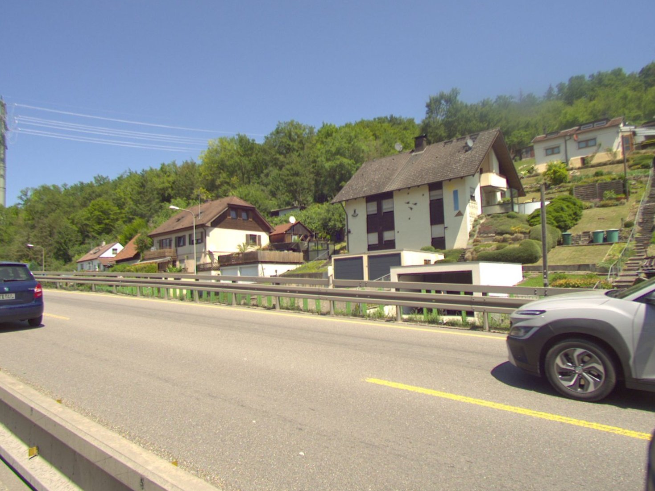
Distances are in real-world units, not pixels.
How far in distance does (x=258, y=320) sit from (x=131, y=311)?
4821 millimetres

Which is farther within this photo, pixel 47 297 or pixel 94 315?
pixel 94 315

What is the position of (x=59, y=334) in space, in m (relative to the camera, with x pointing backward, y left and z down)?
(-8.60, 5.34, 1.73)

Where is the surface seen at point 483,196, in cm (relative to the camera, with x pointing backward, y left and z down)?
(-4092, -1405, -425)

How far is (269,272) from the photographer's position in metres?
40.7

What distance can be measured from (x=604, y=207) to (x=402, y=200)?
17.8 metres

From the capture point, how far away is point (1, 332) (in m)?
7.55

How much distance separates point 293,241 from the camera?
175 ft

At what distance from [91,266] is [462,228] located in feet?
220

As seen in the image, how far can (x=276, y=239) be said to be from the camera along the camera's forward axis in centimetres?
5330

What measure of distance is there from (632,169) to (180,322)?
53.5m

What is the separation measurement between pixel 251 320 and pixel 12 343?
189 inches

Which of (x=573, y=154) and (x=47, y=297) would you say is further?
(x=573, y=154)

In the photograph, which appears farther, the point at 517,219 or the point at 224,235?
the point at 224,235

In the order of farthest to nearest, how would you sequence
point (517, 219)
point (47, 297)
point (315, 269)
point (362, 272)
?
point (315, 269)
point (517, 219)
point (362, 272)
point (47, 297)

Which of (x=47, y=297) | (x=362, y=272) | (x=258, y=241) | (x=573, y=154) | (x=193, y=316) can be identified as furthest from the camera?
(x=573, y=154)

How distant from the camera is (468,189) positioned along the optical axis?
35.9 metres

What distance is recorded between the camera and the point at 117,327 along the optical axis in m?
9.69

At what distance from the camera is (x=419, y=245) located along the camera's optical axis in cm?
3788

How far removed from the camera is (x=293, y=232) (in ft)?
175

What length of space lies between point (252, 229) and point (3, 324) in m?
45.1

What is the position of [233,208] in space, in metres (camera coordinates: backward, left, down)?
(-49.95, 10.72, -4.02)

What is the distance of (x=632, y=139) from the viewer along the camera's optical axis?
54.6m
